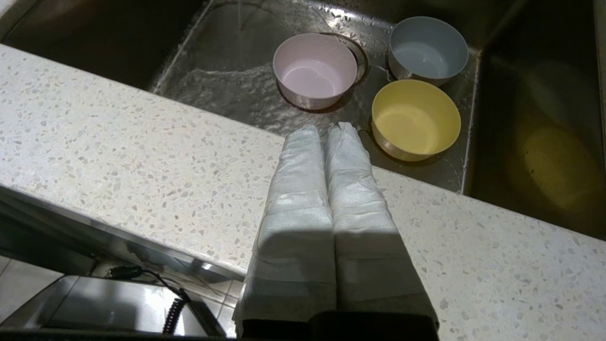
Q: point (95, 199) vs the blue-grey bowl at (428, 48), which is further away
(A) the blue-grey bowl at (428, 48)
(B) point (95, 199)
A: A
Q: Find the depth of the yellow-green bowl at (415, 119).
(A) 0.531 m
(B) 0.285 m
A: A
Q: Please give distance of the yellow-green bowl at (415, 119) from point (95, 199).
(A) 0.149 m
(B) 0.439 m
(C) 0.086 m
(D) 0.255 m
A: B
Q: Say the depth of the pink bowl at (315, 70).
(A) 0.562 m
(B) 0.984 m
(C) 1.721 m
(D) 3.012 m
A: A
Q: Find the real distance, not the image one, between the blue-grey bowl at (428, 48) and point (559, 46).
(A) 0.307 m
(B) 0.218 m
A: B
